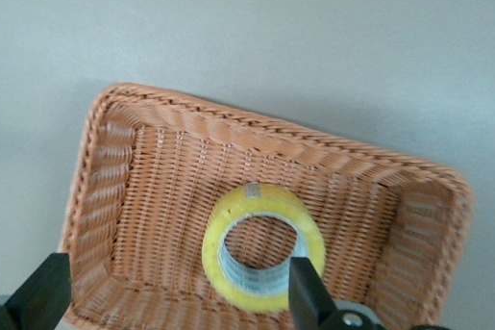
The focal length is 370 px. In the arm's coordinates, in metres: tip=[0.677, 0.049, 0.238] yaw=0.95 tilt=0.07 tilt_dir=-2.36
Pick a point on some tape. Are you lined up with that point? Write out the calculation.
Tape: pixel (259, 198)
Going straight down, the gripper lands at: (210, 179)
Gap right in the image ≈ 0.047 m
Gap up in the image ≈ -0.008 m
Image right, in the arm's axes = (cos(yaw), sin(yaw)) = (cos(0.95), sin(0.95)) = (0.582, 0.813)
Image up, in the arm's axes = (-sin(yaw), cos(yaw)) = (-0.813, 0.582)
Move = gap right × image right + gap up × image up = 0.047 × (0.582, 0.813) + (-0.008) × (-0.813, 0.582) = (0.034, 0.034) m
Target = tip + move = (0.677, 0.049) + (0.034, 0.034) = (0.711, 0.083) m
Length of the move = √(0.034² + 0.034²) = 0.048 m
Lined up (within 0.02 m)? 0.048 ≥ 0.02, so no
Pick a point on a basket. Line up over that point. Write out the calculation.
Basket: pixel (100, 190)
Going straight down, the gripper lands at: (210, 179)
Gap right in the image ≈ -0.107 m
Gap up in the image ≈ -0.005 m
Image right, in the arm's axes = (cos(yaw), sin(yaw)) = (cos(0.95), sin(0.95)) = (0.582, 0.813)
Image up, in the arm's axes = (-sin(yaw), cos(yaw)) = (-0.813, 0.582)
Move = gap right × image right + gap up × image up = -0.107 × (0.582, 0.813) + (-0.005) × (-0.813, 0.582) = (-0.058, -0.090) m
Target = tip + move = (0.677, 0.049) + (-0.058, -0.090) = (0.619, -0.041) m
Length of the move = √((-0.058)² + (-0.090)²) = 0.107 m
Lined up before the move (within 0.02 m)? 0.107 ≥ 0.02, so no
